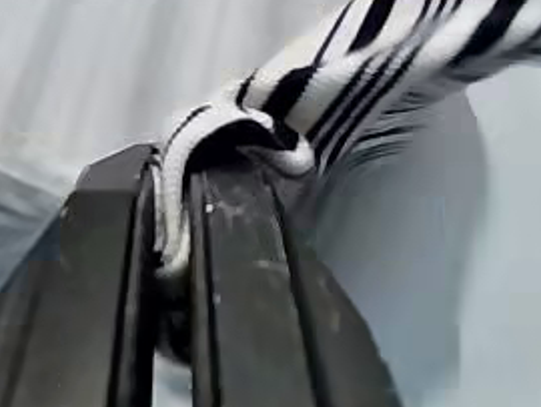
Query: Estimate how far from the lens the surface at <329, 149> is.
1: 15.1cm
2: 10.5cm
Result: 2
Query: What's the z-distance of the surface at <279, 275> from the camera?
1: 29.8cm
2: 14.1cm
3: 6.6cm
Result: 3
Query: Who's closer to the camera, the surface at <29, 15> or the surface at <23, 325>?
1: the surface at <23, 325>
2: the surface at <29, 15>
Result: 1
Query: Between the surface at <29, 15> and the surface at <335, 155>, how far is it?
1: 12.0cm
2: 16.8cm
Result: 2
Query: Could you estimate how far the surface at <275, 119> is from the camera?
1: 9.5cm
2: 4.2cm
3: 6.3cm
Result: 1
